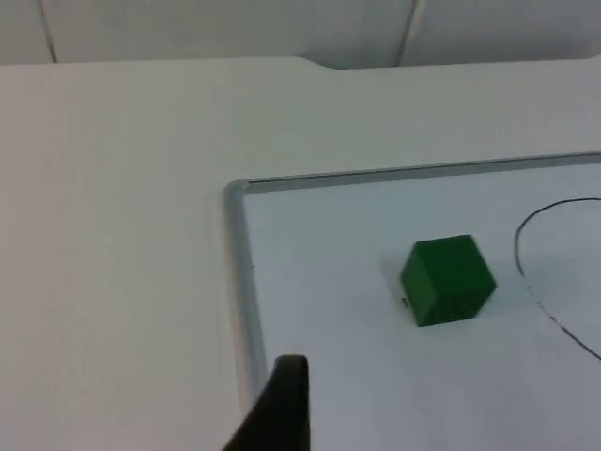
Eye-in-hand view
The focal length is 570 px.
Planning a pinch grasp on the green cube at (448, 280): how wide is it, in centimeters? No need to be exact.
7 centimeters, roughly.

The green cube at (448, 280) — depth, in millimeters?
Maybe 426 millimeters.

